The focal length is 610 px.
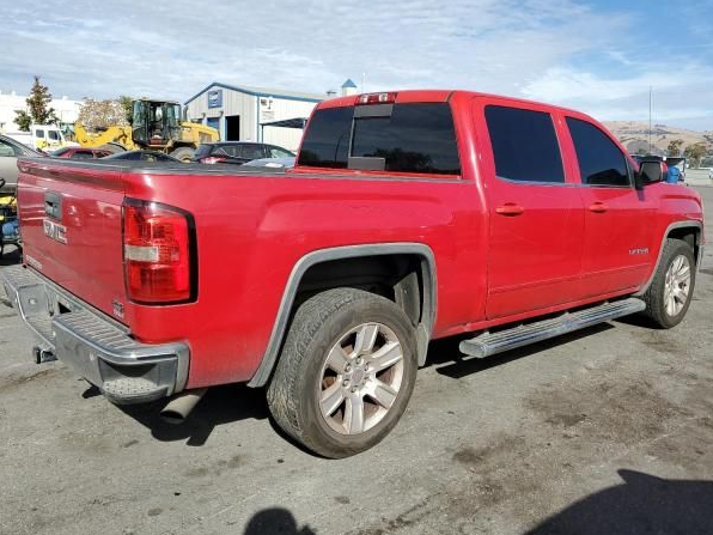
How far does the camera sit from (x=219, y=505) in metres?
2.79

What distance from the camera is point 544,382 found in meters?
4.44

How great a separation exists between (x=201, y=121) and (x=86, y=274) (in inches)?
1881

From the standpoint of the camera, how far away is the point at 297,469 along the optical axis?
3119 millimetres

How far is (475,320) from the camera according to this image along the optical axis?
12.8 feet

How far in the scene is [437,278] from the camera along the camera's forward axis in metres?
3.52

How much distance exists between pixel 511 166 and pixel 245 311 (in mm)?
2131

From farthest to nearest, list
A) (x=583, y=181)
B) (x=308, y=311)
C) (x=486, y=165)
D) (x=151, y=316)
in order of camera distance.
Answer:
(x=583, y=181)
(x=486, y=165)
(x=308, y=311)
(x=151, y=316)

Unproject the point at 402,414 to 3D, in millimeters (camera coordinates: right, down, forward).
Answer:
(273, 873, 3612)

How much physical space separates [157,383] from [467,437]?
5.97 ft

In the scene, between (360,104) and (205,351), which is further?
(360,104)

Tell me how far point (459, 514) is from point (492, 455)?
620mm

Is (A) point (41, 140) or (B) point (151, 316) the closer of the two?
(B) point (151, 316)

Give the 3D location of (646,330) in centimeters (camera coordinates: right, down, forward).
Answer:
(282, 62, 589)

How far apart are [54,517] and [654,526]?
2.65 m

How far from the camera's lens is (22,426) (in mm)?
3532

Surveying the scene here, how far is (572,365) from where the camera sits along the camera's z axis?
4.81 meters

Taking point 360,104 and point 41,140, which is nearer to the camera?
point 360,104

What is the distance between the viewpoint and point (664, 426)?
12.2ft

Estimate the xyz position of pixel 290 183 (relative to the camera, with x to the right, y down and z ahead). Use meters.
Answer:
(-0.31, -0.39, 2.82)

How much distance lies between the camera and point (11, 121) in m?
67.1

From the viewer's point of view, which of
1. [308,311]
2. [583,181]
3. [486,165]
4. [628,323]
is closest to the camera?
[308,311]

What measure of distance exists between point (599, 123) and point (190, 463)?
4.00 m
